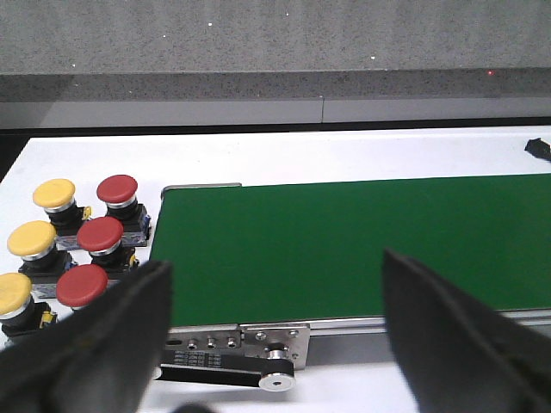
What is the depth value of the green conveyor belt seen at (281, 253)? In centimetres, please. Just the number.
35.7
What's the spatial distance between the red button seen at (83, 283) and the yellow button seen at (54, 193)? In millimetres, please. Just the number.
123
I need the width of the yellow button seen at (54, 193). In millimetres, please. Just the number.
37
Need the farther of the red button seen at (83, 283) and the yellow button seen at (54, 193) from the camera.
yellow button
